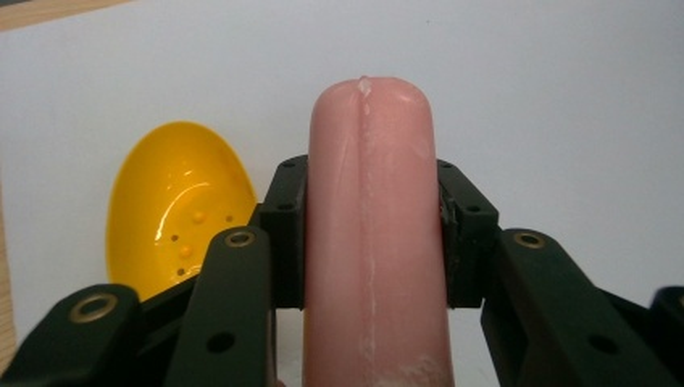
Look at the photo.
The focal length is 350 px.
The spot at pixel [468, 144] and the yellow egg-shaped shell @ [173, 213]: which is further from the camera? the spot at pixel [468, 144]
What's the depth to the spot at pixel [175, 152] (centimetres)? 19.8 centimetres
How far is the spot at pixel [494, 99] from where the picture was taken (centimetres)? 29.3 centimetres
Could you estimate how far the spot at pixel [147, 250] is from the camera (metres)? 0.184 metres
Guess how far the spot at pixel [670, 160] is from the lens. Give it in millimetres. 277 millimetres
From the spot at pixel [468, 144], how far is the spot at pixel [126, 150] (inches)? 9.9 inches
